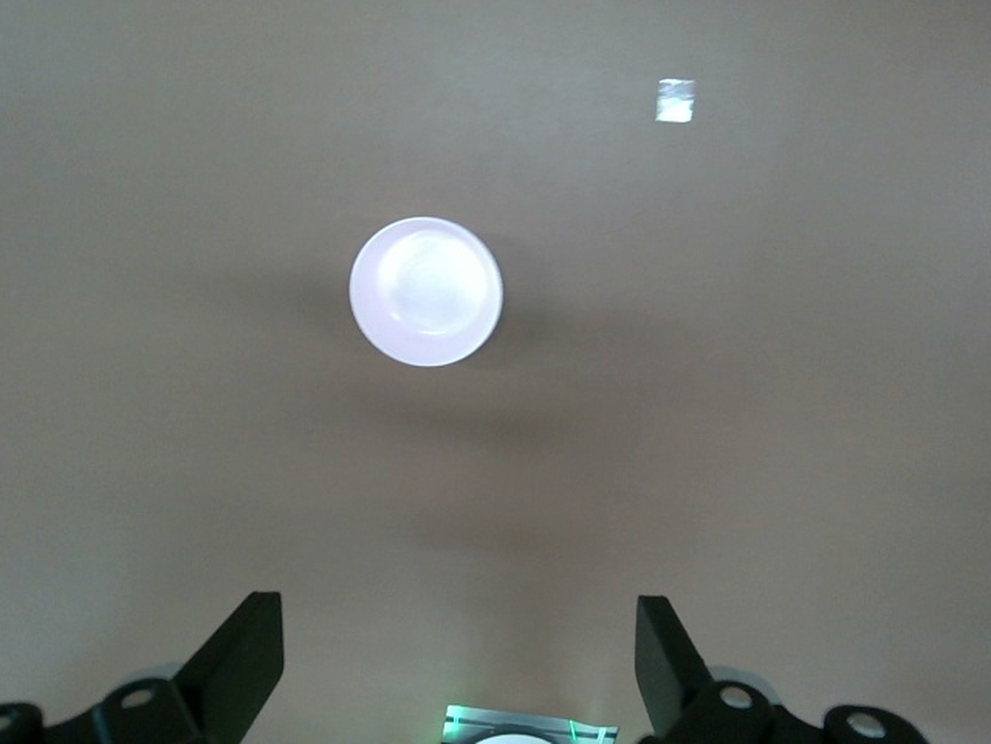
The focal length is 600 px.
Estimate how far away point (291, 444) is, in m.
0.568
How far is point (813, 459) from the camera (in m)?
0.572
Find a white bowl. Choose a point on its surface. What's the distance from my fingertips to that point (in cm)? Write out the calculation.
Where the fingertips would meet: pixel (462, 605), depth: about 16.4 cm
White bowl: pixel (425, 278), depth: about 51.4 cm
Forward = object depth - fingertip depth = 51.4 - 16.4 = 35.0 cm
Right of the fingertips: about -5.4 cm
Down from the fingertips: about -14.8 cm
Total distance = sqrt(forward^2 + right^2 + down^2) = sqrt(35.0^2 + (-5.4)^2 + (-14.8)^2) = 38.4 cm
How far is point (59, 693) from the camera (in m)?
0.672
